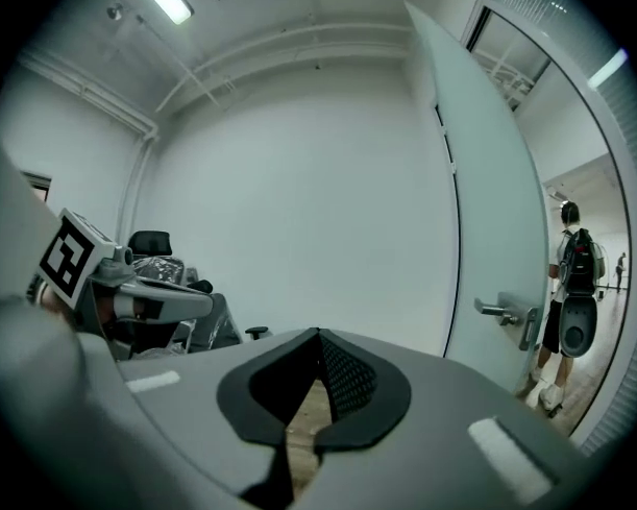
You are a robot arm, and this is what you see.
distance from camera to point x=213, y=181 = 1.237m
point x=328, y=268 depth (from camera) = 1.050m
depth at point x=258, y=144 = 1.174m
estimated depth of point x=295, y=114 = 1.131m
